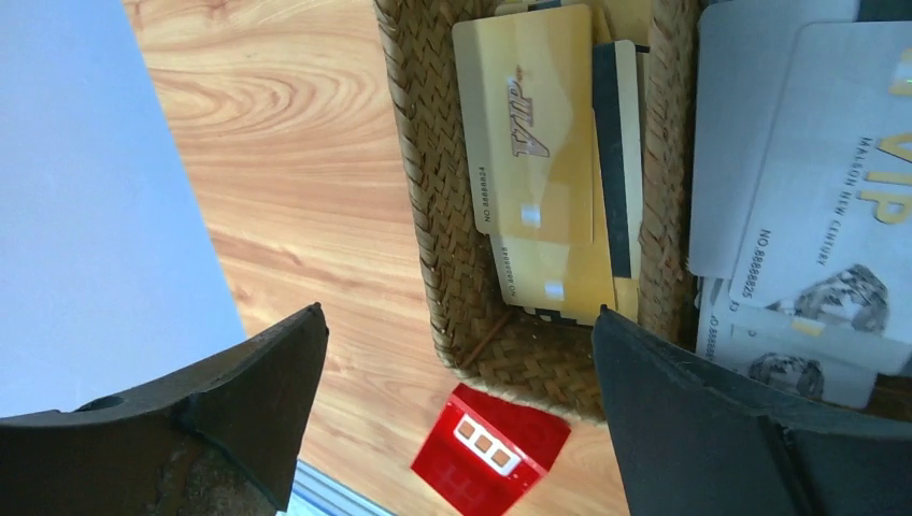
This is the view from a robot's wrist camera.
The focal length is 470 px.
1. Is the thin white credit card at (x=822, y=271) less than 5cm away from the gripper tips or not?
nope
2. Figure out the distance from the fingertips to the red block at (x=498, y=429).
approx. 11.6cm
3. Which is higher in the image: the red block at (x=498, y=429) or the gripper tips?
the gripper tips
